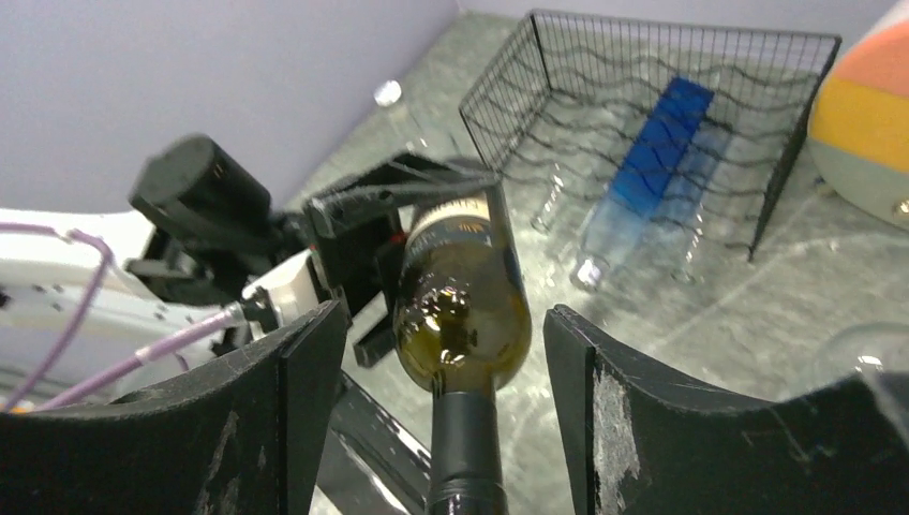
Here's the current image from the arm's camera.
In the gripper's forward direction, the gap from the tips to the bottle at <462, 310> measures 41 millimeters.
